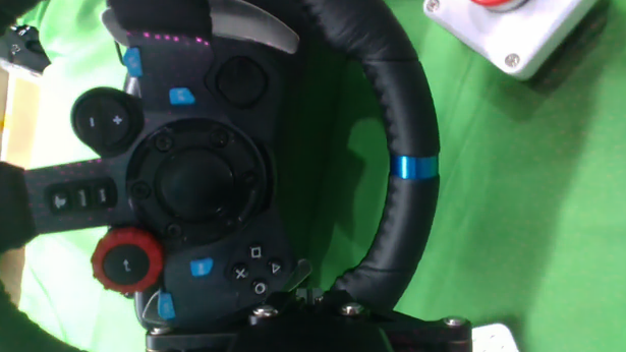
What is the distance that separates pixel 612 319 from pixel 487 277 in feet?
0.249

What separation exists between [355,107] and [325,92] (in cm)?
4.2

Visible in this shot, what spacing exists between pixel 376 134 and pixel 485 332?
16.1 centimetres

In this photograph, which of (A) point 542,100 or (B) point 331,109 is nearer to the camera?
(A) point 542,100

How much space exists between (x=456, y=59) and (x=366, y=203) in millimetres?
129

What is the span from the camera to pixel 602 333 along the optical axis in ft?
0.927

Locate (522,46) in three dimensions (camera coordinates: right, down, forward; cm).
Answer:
(11.3, -7.0, 24.7)

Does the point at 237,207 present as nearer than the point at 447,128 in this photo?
Yes

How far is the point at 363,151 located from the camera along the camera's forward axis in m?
0.368

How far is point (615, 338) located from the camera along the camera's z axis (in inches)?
10.96

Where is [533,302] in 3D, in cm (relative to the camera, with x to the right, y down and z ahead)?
(14.6, 8.4, 30.5)

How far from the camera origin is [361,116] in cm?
36.6

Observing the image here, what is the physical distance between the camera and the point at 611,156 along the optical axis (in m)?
0.277

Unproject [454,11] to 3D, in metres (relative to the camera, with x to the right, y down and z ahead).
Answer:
(0.082, -0.096, 0.267)

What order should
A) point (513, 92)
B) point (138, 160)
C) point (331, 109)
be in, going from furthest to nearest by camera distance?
point (331, 109) > point (513, 92) > point (138, 160)

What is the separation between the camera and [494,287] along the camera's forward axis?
1.049 feet

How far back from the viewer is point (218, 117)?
20.0 centimetres

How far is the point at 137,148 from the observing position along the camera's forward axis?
0.635 feet

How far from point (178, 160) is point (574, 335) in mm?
265

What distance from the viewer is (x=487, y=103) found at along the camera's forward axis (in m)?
0.320

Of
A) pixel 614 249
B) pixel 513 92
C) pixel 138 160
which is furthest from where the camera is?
pixel 513 92

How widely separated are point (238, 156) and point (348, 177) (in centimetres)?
18.6

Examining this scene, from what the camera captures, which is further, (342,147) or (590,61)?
(342,147)
